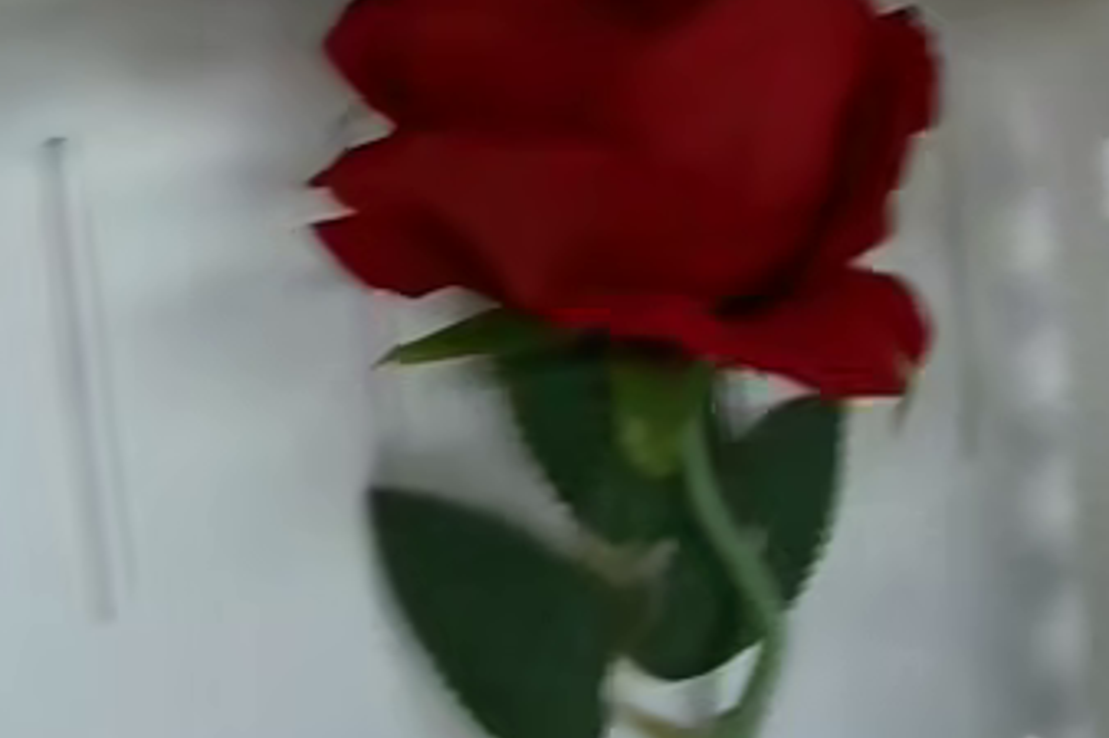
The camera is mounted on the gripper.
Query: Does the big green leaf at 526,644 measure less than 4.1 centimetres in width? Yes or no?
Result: Yes.
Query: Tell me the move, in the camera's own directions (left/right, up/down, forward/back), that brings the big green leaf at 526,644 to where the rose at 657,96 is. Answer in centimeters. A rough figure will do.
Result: 1 centimetre right / 9 centimetres up / 4 centimetres back.
